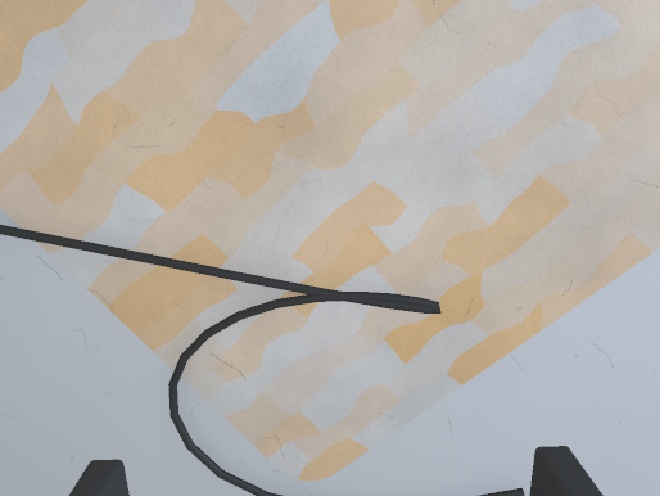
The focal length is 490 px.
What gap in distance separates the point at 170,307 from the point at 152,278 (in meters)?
0.01

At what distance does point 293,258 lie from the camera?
6.99 inches

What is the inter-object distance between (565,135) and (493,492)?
150 mm

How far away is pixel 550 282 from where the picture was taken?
0.600ft

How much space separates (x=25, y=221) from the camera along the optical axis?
17.1cm

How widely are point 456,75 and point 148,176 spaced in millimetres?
109

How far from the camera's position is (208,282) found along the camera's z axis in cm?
17.9

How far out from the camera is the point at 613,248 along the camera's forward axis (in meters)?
0.18

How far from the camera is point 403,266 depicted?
7.07 inches

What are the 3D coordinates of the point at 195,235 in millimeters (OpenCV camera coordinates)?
(-48, -4, 174)

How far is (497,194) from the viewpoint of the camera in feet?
0.57

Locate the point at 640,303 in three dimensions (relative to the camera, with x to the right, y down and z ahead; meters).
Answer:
(0.118, 0.021, 0.187)

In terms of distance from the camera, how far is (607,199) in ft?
0.57

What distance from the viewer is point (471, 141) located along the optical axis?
167 mm

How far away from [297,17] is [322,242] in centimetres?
7.4

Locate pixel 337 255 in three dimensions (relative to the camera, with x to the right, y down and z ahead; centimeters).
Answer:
(0.2, 0.3, 17.8)
